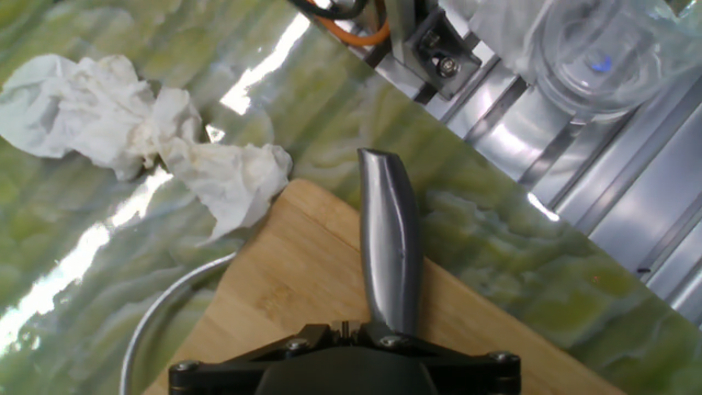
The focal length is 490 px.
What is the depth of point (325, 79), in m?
0.309
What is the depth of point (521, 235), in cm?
28.3
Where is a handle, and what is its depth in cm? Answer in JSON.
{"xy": [391, 243], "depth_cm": 25.1}
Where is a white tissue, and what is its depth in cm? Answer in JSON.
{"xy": [81, 108], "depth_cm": 31.2}
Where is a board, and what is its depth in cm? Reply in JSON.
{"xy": [291, 285], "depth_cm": 27.9}
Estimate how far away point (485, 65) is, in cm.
29.9
